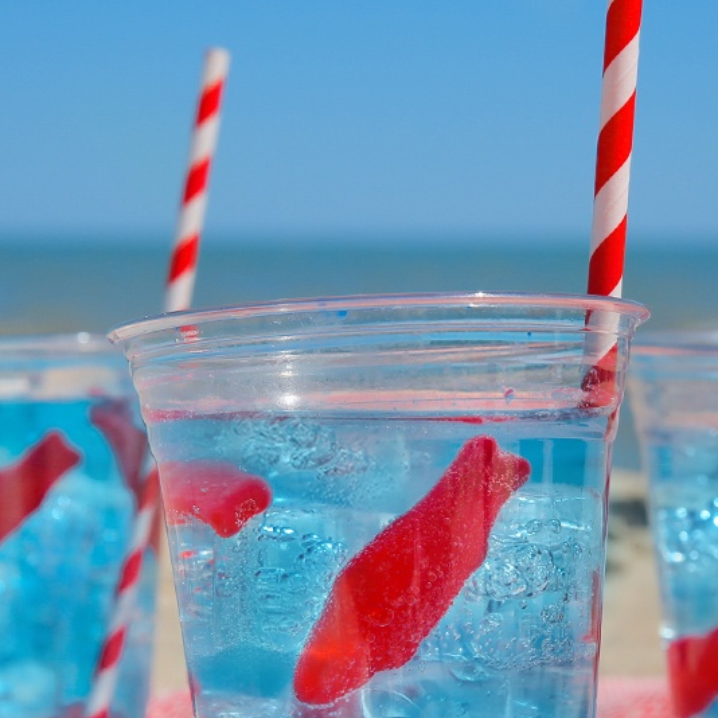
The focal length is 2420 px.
What depth would a depth sensor at the camera report for the clear plastic cup at <391, 624>? A rough figure will do. 43 cm
What distance separates the plastic cup rim at <365, 301> from the camera? A rough figure will do. 43 cm
Give the depth of the point at <365, 613> relative to the camera. A rough figure will do. 43 cm
Estimate the camera's range to the point at <526, 705>. A rough figure will do. 44 cm
Along the viewing direction, how far away is the point at <538, 619>? A rough figure will do. 43 cm
How far is the point at <477, 596> from where the picture was taken? A rough figure will do. 43 cm
How far is the plastic cup rim at <365, 301> away from the clear plastic cup at <391, 624>? A rough figure will do. 6 cm
